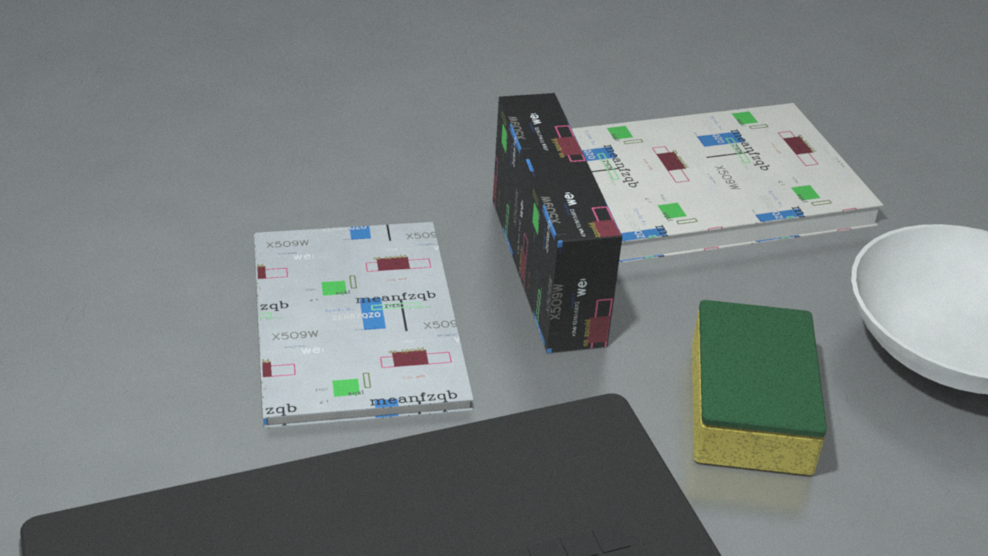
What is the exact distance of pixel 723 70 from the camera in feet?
3.78

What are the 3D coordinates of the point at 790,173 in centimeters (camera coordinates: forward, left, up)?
(99.3, -22.4, 7.9)

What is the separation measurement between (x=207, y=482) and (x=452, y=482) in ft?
0.45

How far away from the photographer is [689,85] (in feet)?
3.70

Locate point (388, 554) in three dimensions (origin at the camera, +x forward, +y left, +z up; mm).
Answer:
(698, 56, -147)

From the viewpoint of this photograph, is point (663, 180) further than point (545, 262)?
Yes

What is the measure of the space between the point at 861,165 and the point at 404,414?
458 mm

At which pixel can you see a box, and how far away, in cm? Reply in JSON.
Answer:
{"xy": [555, 223], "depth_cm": 80.6}

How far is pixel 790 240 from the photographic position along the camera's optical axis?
95.8 centimetres

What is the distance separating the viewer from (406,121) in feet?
3.48

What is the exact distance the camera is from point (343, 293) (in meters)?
0.87

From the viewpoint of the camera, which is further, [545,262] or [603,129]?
[603,129]

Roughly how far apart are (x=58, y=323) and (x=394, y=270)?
22.1 centimetres

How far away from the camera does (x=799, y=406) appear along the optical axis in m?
0.77

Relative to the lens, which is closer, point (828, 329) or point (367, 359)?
point (367, 359)

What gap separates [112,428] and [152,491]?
0.07 m

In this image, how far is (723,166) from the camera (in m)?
1.00

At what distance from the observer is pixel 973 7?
1.27 meters
